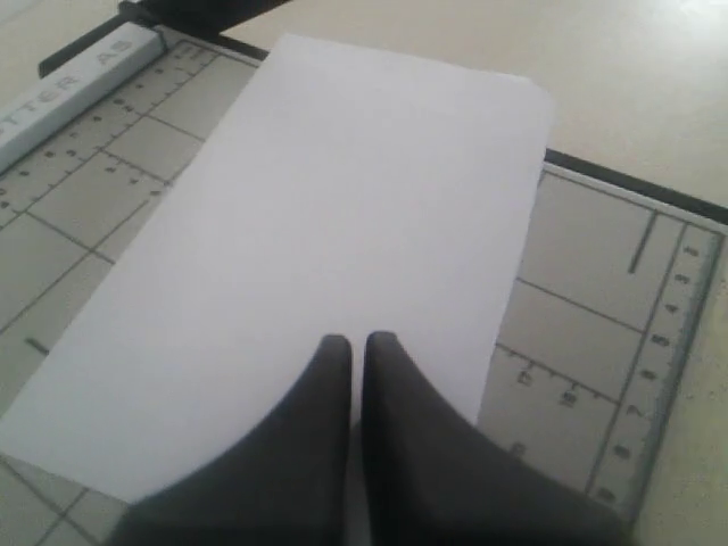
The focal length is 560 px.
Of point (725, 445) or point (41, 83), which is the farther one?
point (41, 83)

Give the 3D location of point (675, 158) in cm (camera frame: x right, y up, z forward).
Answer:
(12.0, 3.4, 21.8)

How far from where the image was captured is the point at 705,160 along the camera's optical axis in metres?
0.216

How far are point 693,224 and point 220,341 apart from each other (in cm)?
13.6

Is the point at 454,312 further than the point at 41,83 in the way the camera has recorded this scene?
No

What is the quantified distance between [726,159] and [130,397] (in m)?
0.221

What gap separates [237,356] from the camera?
0.459 feet

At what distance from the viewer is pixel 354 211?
16.7cm

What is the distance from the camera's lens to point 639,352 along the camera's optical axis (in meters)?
0.138

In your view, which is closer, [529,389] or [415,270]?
[529,389]

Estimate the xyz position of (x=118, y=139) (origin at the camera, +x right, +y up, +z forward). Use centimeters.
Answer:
(-8.4, 3.7, 19.4)

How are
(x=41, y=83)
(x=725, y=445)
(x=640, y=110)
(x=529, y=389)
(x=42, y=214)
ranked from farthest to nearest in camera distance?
1. (x=640, y=110)
2. (x=41, y=83)
3. (x=42, y=214)
4. (x=725, y=445)
5. (x=529, y=389)

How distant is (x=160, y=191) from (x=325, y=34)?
148mm

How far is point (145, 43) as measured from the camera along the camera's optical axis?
215 millimetres

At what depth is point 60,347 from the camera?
14.6 cm

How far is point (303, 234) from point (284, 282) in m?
0.017

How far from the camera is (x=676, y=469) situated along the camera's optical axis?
0.491 feet

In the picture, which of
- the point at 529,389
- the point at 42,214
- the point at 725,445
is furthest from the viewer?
the point at 42,214

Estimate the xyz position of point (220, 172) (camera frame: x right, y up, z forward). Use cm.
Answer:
(-4.6, 2.4, 18.0)

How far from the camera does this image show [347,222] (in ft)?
0.541

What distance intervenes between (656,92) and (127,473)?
0.794ft

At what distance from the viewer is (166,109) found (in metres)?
0.203

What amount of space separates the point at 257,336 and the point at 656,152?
0.563 ft
